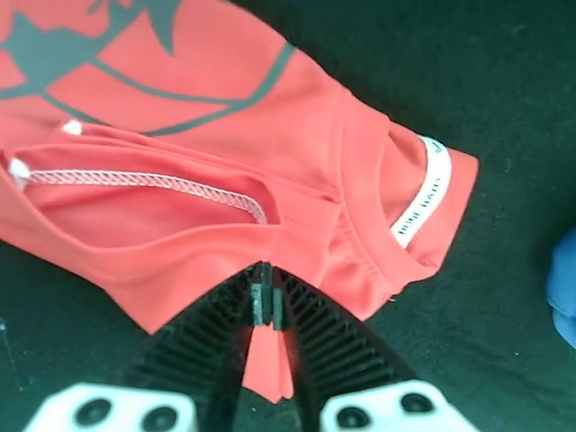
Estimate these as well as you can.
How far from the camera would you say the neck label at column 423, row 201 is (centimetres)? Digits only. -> 15.3
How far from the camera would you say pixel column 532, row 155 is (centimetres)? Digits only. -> 17.3
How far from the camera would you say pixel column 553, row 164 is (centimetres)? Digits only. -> 17.4
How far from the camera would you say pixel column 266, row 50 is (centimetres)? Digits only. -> 14.5
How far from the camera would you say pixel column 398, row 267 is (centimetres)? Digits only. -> 16.1
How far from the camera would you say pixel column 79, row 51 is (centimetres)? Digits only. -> 14.9
